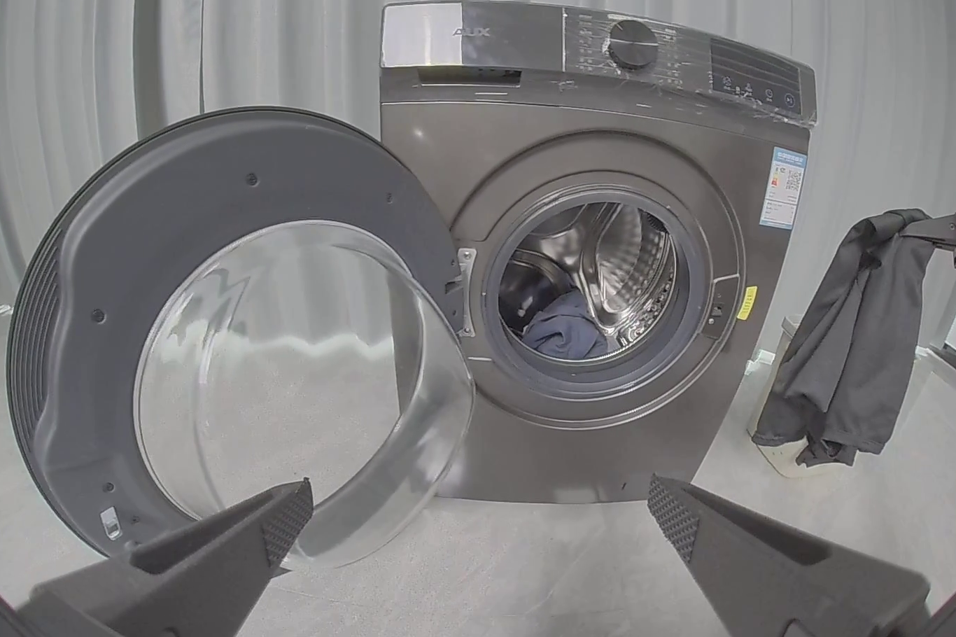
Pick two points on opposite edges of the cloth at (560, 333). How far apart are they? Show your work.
Actual span ~ 10.9 cm
Edge pixels: (546, 306), (574, 360)
Span in the image = sqrt((574 - 546)**2 + (360 - 306)**2) = 61 px
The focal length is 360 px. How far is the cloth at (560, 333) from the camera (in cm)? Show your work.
Distance = focal length * actual span / span in the image = 360 * 10.9 / 61 = 64.3 cm
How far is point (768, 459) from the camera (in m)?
0.74
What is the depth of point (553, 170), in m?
0.42
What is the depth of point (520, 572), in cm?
54.3
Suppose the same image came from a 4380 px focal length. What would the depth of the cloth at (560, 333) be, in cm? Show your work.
Distance = focal length * actual span / span in the image = 4380 * 10.9 / 61 = 782.7 cm
